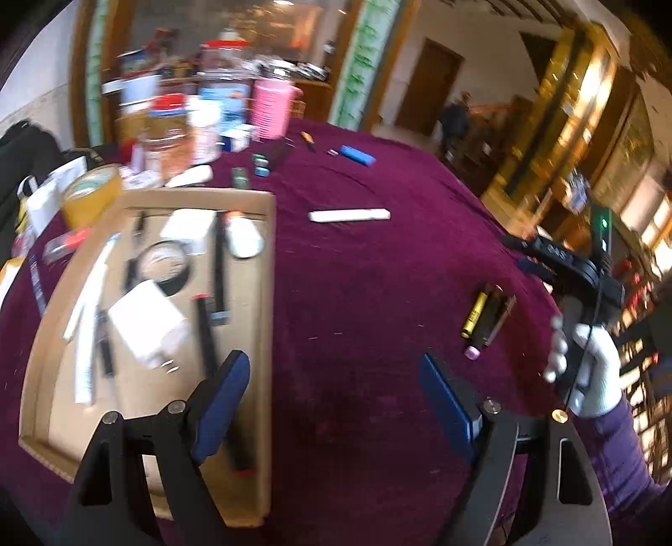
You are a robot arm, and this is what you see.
Roughly how much farther back than pixel column 252, row 389 is pixel column 345, row 277? In centimetres, please. Reply in plain English. -> It's 10.5 centimeters farther away.
Roughly how much farther back than pixel column 493, row 370 is pixel column 457, row 78? In centimetres, please. Reply in plain English. -> It's 313.0 centimeters farther away.
Roughly how much farther back than pixel column 290, row 112 is pixel column 483, row 146? In centimetres, please. Reply in plain English. -> It's 176.3 centimeters farther away.
Compute the depth of pixel column 136, row 342 in camera coordinates. In centimetres, please. Reply in plain English. -> Roughly 14.3 centimeters from the viewpoint.
Estimate, in the real 3D scene, the distance from pixel column 483, row 146 to pixel column 345, row 277. In centimetres, please. Reply in plain English. -> Looks like 378.0 centimeters.
